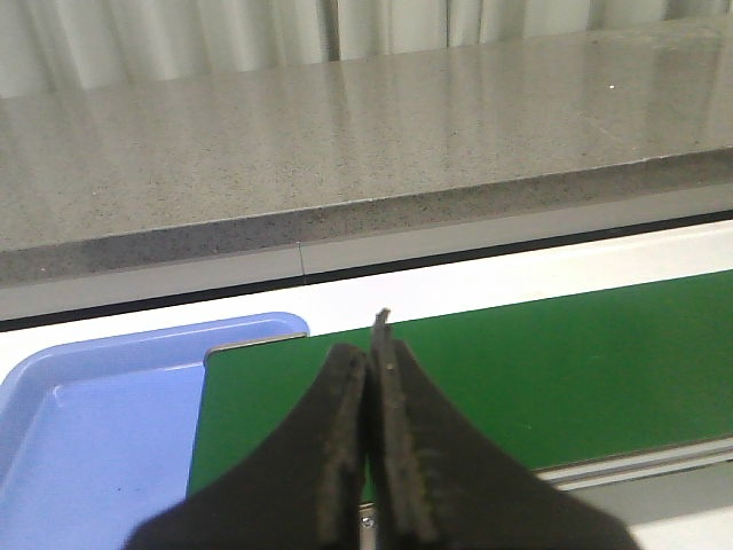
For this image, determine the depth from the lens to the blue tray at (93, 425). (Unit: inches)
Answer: Close to 18.3 inches.
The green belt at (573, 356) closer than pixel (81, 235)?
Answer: yep
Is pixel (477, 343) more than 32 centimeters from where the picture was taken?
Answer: yep
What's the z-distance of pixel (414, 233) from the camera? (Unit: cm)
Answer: Maybe 59.8 centimeters.
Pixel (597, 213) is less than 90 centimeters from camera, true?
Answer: yep
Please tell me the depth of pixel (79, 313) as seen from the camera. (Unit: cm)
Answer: 59.2 centimeters from the camera.
